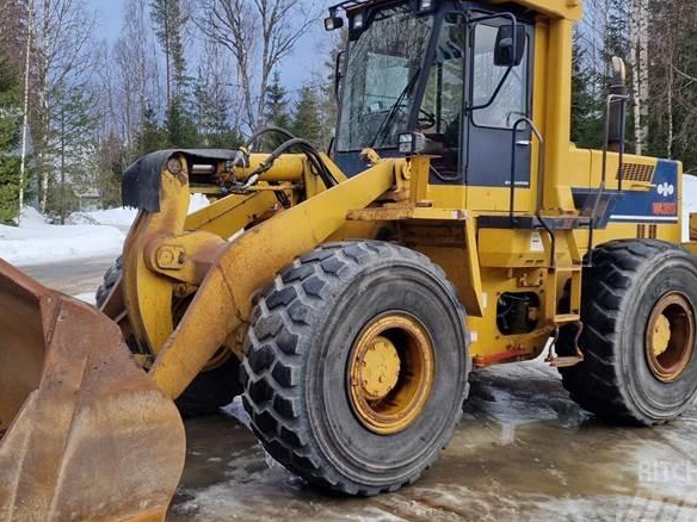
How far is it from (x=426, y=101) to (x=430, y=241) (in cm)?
86

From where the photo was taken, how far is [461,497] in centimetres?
388

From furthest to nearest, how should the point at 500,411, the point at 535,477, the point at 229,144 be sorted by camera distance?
the point at 229,144 → the point at 500,411 → the point at 535,477

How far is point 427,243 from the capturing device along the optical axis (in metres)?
4.78

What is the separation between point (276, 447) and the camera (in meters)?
3.47

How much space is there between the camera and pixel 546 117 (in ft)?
17.4

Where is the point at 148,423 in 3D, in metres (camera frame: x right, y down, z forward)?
(-0.79, 0.65, 3.03)

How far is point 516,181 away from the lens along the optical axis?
16.8ft

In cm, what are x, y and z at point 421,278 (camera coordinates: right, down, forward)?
(36, 9, 399)

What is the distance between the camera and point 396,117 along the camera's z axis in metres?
4.94

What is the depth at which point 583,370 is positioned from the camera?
538 centimetres

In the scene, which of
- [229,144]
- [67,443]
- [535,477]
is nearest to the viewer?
[67,443]

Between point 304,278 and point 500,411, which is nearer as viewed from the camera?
point 304,278

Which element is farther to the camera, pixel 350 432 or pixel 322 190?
pixel 322 190

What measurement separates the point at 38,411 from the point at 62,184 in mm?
25896

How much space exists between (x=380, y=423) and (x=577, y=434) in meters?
1.92

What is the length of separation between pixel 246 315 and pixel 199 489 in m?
0.90

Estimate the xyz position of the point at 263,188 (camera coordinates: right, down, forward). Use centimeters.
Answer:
(-49, -42, 448)

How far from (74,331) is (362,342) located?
1.39m

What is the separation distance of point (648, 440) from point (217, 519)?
2990 millimetres

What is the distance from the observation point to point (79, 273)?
14241mm

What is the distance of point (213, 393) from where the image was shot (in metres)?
5.07

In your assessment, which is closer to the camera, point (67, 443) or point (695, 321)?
point (67, 443)
